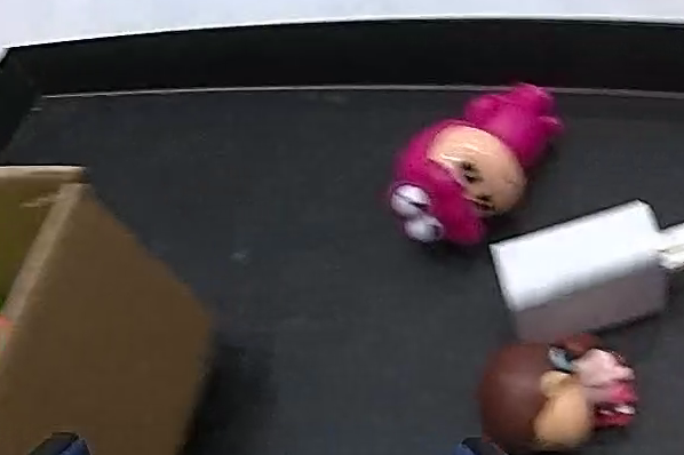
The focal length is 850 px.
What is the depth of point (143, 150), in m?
0.381
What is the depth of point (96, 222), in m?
0.229
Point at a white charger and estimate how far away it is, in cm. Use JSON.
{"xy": [589, 272], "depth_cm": 22.7}
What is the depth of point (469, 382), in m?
0.261
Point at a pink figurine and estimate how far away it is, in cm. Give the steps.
Location: (462, 169)
Opposite edges: (439, 123), (516, 202)
Apparent size = sqrt((516 - 439)^2 + (202 - 123)^2) = 110 px
Actual size ≈ 3.6 cm
Depth = focal length * actual size / apparent size = 850 * 3.6 / 110 = 27.8 cm
